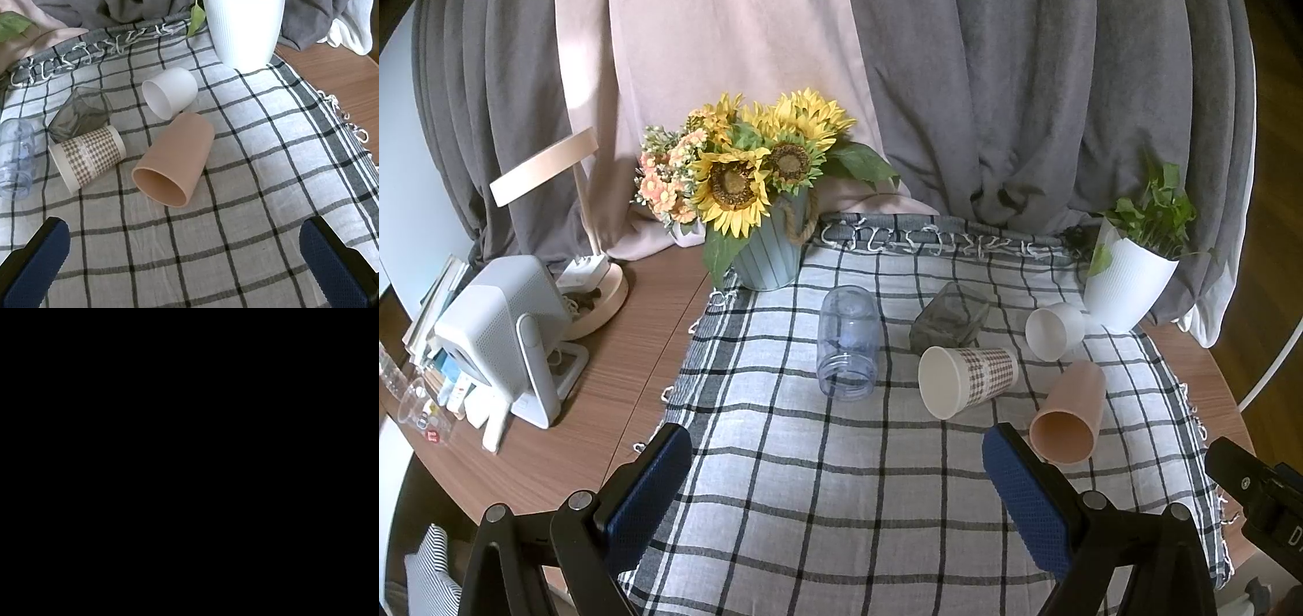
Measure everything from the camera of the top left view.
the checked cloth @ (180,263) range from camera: 30.2 cm
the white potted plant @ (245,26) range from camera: 39.0 cm
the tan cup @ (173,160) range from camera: 30.4 cm
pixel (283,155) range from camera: 36.6 cm
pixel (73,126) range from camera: 38.6 cm
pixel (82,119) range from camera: 41.4 cm
